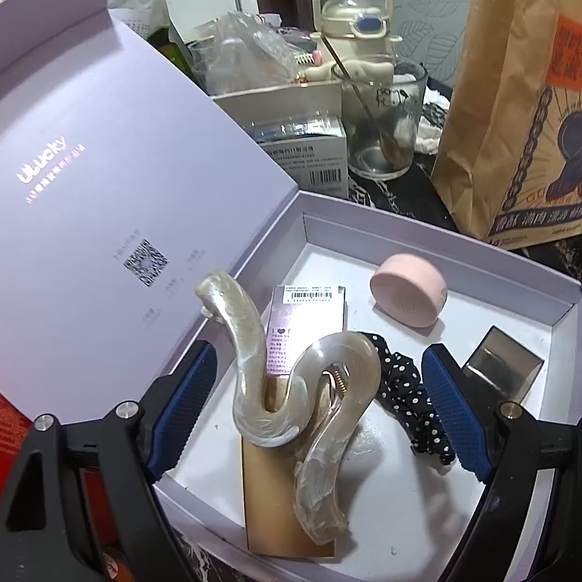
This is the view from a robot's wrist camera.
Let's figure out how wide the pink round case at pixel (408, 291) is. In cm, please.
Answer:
4.8 centimetres
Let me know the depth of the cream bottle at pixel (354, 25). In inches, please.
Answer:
10.3 inches
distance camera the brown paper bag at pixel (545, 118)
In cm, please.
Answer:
14.0 centimetres
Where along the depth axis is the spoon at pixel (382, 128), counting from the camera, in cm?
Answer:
26.6 centimetres
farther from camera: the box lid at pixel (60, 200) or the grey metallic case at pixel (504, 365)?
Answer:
the grey metallic case
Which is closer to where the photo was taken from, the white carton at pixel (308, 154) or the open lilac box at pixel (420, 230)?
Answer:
the open lilac box
